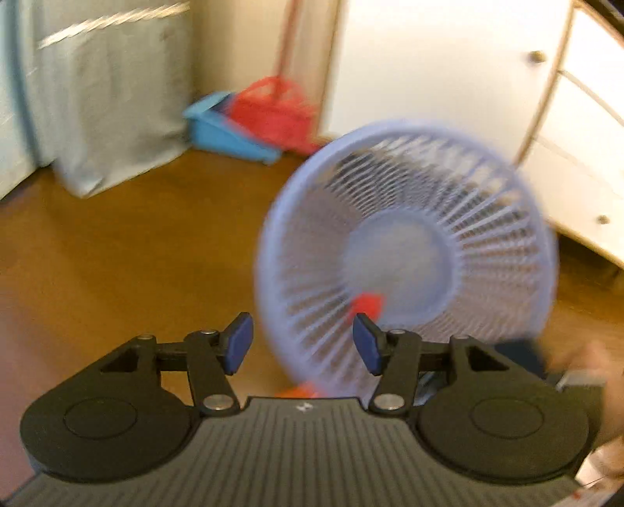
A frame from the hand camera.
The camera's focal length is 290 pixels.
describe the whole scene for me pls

A light purple slotted plastic basket is tipped toward the camera just beyond the gripper, with something red showing near its middle. Behind it is a brown floor with blue and red plastic items, grey fabric on the left and white cabinets on the right. Part of a person's hand or arm shows at the right edge.

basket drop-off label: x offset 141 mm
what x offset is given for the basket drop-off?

141 mm

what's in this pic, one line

A wrist-cam view of a dark gripper in front of a light purple plastic basket, in a room with a brown floor and white cabinets.

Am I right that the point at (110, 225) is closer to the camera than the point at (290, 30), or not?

Yep

